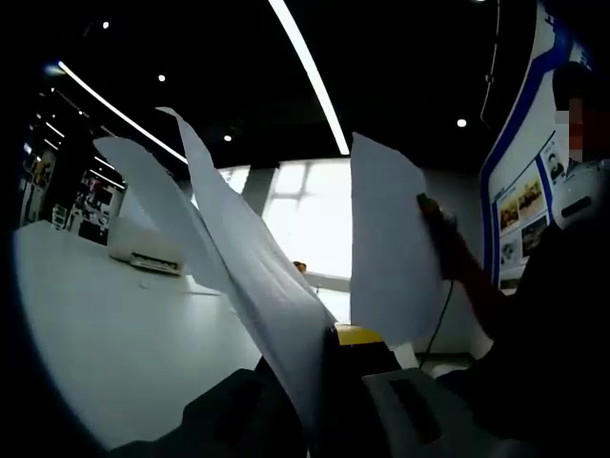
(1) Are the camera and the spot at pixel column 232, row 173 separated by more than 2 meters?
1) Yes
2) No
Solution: 1
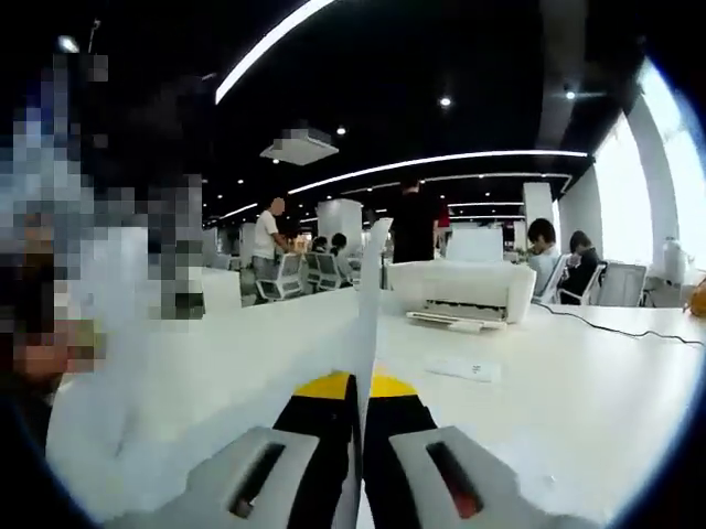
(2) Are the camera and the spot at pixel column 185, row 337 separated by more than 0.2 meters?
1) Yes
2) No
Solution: 1
